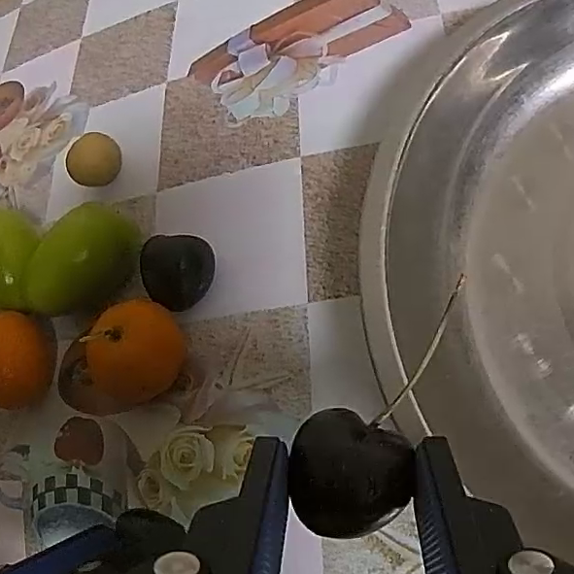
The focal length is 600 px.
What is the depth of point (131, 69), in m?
0.276
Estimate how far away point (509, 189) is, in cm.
20.1
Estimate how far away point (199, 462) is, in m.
0.204
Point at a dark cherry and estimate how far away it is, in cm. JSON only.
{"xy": [349, 486], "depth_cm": 11.2}
